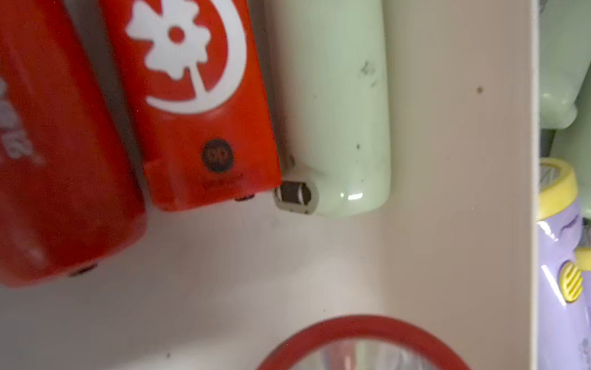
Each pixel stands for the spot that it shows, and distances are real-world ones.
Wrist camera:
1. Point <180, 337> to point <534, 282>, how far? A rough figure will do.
11 cm
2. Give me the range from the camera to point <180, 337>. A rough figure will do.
13 cm
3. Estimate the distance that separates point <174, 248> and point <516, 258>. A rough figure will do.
10 cm
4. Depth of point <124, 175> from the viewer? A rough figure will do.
10 cm
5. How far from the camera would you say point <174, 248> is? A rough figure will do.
13 cm
